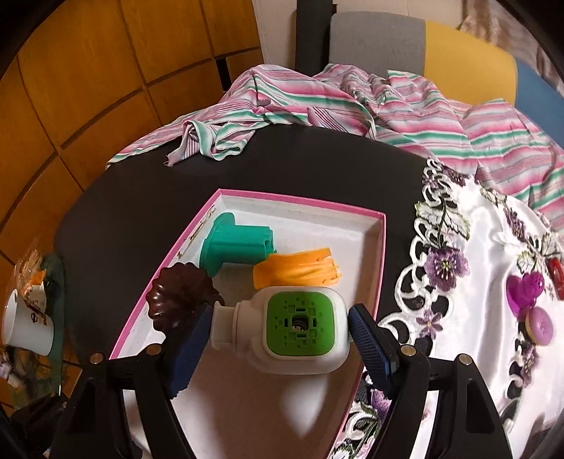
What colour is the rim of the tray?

The rim of the tray is pink.

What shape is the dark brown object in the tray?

It is roughly round, with a ridged surface.

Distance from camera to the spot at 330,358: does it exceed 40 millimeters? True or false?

true

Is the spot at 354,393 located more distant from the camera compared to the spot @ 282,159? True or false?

false

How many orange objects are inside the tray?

Just one.

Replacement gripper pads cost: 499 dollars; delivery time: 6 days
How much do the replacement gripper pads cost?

The replacement gripper pads cost 499 dollars.

